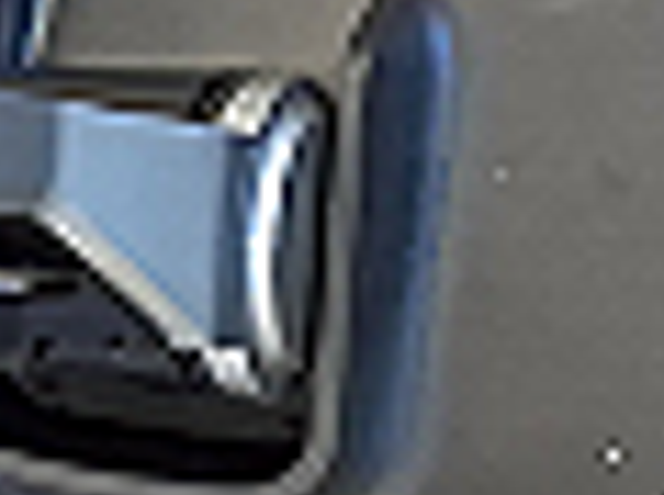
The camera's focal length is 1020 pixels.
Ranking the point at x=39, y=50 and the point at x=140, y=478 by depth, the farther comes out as the point at x=39, y=50.
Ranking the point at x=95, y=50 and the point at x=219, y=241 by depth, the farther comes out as the point at x=95, y=50.
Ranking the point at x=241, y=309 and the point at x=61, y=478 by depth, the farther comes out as the point at x=61, y=478.
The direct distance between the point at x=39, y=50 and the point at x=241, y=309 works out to 0.23 metres.
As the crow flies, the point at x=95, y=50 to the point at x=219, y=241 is 0.20 metres.
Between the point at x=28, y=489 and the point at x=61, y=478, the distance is 0.05 metres.
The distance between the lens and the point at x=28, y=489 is 0.46 metres.
